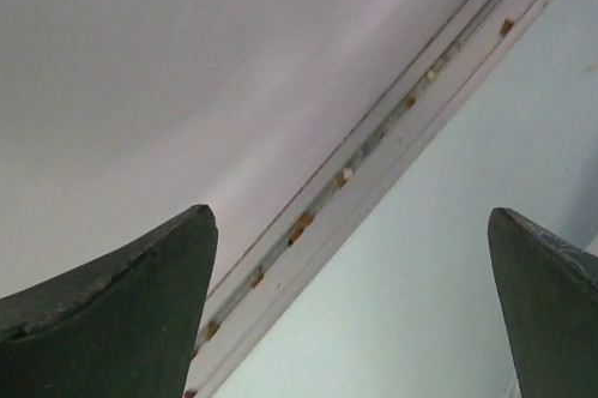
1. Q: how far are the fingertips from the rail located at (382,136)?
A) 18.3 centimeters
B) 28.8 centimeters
A) 18.3 centimeters
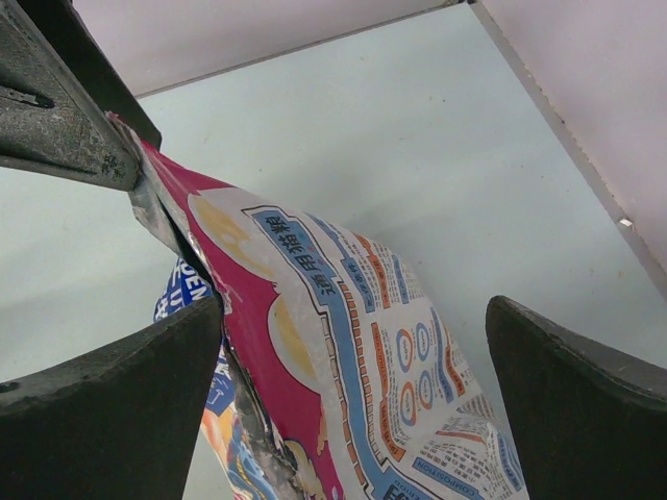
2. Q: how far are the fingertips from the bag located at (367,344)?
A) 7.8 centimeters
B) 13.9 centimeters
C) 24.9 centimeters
A) 7.8 centimeters
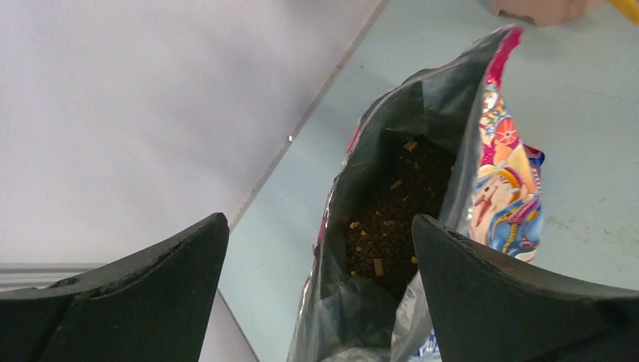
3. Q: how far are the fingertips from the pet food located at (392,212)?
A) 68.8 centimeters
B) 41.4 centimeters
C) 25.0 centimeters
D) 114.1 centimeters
C) 25.0 centimeters
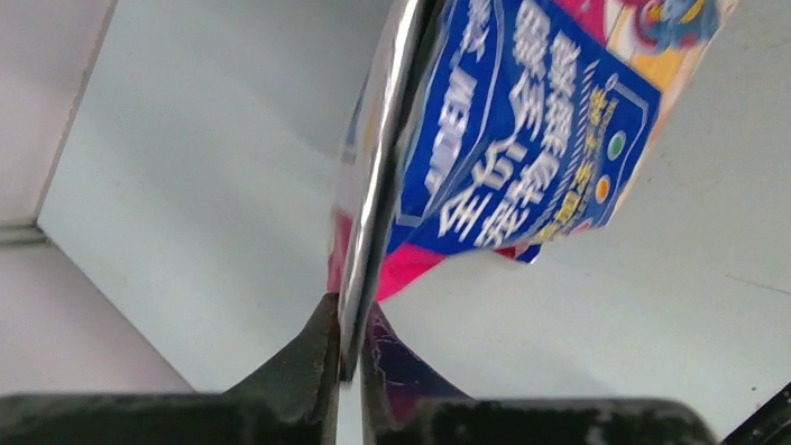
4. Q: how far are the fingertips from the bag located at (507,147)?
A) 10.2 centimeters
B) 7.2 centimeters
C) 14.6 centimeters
B) 7.2 centimeters
